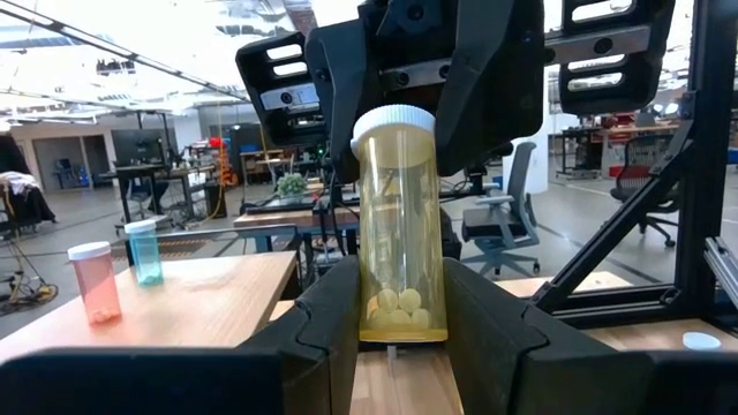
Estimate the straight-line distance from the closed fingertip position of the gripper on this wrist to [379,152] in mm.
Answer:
37

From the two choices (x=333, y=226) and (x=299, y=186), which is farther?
(x=299, y=186)

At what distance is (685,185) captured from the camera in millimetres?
460

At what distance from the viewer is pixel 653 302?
1.624 feet

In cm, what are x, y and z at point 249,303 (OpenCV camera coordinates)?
(-9.9, 7.6, 30.3)

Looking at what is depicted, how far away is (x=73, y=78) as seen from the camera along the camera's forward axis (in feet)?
15.057

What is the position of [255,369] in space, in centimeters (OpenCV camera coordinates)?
(-1.1, 1.5, 3.4)

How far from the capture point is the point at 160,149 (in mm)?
4834

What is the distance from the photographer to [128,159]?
4.739 meters

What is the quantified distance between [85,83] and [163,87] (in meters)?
0.904

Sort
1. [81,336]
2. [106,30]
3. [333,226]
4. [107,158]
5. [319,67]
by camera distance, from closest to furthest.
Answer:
1. [319,67]
2. [81,336]
3. [333,226]
4. [106,30]
5. [107,158]

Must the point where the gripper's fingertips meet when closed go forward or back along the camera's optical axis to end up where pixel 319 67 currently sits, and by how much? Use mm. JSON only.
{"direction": "forward", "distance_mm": 61}

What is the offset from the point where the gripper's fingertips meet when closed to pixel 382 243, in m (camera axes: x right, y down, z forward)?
(-0.007, -0.010, -0.005)

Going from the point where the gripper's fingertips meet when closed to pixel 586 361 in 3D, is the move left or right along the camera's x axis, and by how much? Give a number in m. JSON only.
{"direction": "right", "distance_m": 0.017}

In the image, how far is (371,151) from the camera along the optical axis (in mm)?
114

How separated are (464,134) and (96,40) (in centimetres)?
559.0

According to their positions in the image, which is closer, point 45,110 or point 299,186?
point 299,186

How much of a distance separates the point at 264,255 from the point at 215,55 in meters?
5.013

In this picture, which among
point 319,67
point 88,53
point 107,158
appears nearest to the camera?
point 319,67

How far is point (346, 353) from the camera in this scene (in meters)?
0.070

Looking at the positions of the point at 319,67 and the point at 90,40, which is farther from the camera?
the point at 90,40

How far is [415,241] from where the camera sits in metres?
0.104

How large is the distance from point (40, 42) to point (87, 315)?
5819 mm

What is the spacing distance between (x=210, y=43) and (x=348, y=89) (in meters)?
5.278

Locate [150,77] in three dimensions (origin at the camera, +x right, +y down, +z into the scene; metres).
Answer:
(-2.830, -1.701, 4.742)

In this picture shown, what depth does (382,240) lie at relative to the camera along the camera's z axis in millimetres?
104

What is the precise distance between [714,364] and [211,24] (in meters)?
5.330
